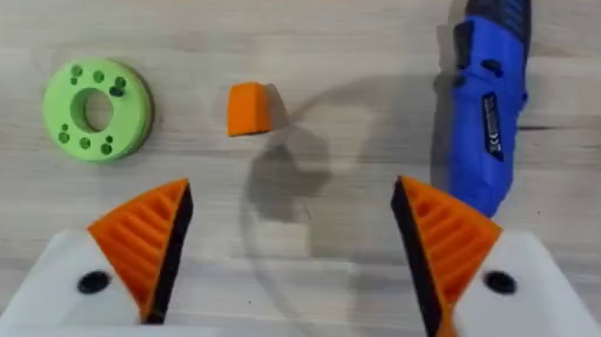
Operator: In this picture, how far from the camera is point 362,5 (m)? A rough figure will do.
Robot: Around 0.35 metres.
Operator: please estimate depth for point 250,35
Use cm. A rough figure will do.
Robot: About 36 centimetres.
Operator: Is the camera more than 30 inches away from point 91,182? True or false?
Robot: false
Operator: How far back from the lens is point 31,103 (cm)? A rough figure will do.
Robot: About 37 centimetres from the camera.
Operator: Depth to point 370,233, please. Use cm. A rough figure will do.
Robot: About 37 centimetres.
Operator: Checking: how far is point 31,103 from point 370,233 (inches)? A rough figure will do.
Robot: Straight line: 13 inches.
